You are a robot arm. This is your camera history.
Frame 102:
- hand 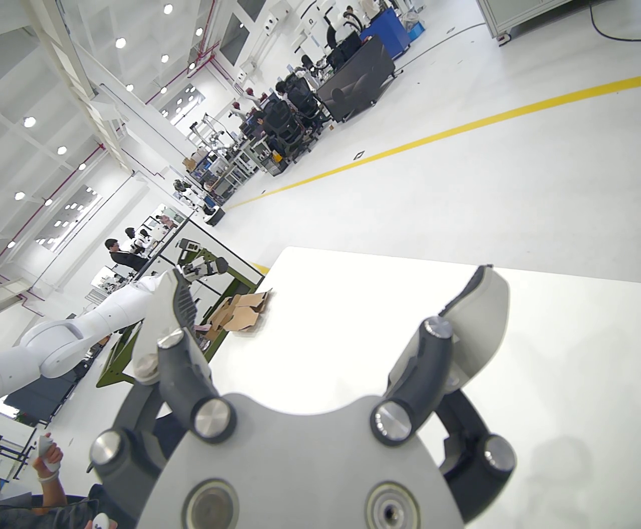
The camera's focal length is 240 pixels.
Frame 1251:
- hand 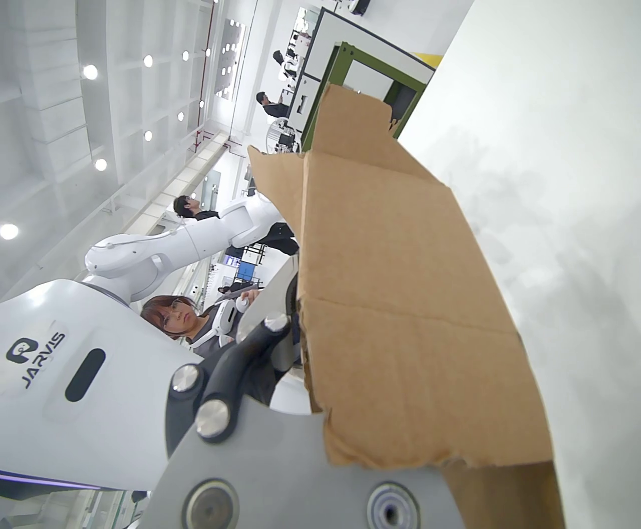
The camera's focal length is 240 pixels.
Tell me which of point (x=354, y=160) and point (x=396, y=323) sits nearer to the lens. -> Point (x=396, y=323).
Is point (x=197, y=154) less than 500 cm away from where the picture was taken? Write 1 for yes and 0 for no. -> 0
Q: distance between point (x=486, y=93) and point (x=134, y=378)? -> Approximately 66.7 cm.
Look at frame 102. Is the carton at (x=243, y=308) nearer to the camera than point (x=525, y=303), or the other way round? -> Point (x=525, y=303).
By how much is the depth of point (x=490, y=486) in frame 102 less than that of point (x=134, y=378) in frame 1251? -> 27.4 cm.
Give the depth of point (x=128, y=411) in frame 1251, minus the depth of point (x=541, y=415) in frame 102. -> 8.6 cm.
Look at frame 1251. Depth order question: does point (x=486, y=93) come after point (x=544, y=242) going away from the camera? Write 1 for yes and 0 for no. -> 1
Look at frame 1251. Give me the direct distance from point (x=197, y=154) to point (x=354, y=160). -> Approximately 745.8 cm.
